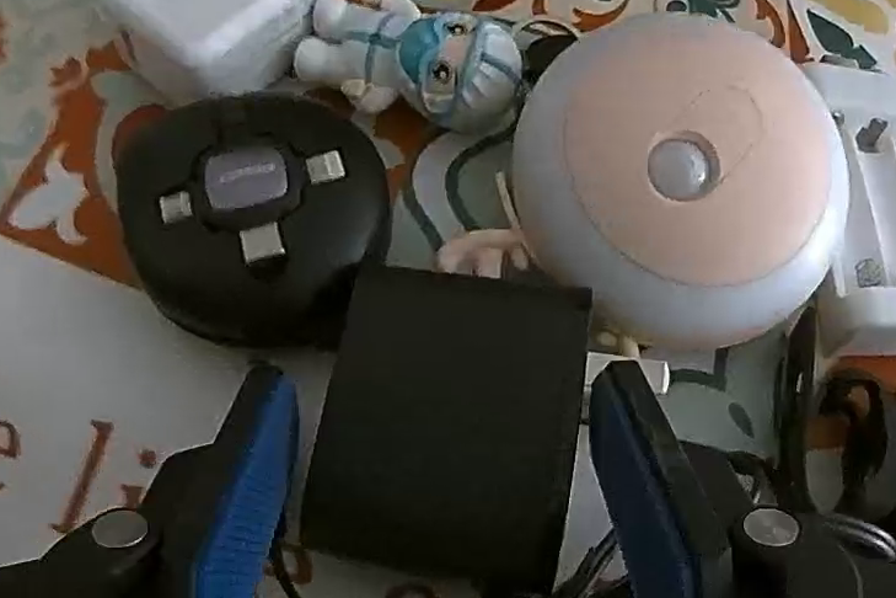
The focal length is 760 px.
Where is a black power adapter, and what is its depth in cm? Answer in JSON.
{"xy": [445, 426], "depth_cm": 11.4}
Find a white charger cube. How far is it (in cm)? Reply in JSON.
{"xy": [212, 14], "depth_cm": 16.2}
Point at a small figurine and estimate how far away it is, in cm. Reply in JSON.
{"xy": [420, 63], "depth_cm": 16.2}
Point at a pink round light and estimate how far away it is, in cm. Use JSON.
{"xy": [679, 192], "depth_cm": 13.7}
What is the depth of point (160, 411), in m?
0.14
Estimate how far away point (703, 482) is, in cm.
8.2
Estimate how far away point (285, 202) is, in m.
0.14
